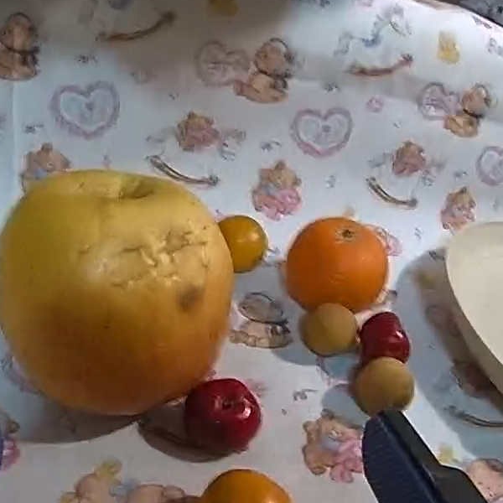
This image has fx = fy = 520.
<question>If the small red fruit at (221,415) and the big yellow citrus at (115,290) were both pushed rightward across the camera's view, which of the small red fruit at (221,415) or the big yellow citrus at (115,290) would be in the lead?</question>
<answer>the small red fruit</answer>
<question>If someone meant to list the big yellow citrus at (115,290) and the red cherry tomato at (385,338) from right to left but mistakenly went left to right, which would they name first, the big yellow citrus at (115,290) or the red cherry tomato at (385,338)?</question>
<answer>the big yellow citrus</answer>
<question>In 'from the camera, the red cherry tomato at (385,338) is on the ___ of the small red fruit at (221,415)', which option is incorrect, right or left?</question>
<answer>left</answer>
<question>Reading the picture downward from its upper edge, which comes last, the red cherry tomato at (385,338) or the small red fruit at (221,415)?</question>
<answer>the small red fruit</answer>
